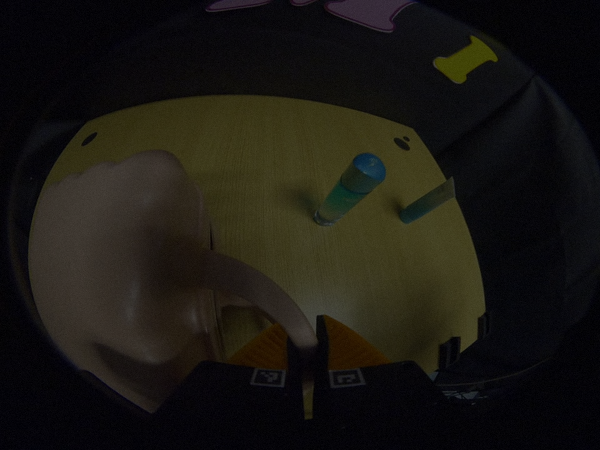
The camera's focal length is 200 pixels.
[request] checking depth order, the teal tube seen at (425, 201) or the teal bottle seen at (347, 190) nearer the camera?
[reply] teal bottle
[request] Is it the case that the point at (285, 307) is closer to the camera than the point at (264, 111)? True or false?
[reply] True
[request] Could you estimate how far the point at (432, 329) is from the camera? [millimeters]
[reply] 275
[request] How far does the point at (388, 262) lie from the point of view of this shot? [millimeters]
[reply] 309
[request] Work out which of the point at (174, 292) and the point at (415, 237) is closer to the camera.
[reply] point at (174, 292)
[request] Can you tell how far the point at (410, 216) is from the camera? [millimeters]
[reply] 339
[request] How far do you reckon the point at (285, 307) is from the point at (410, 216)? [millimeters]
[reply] 332
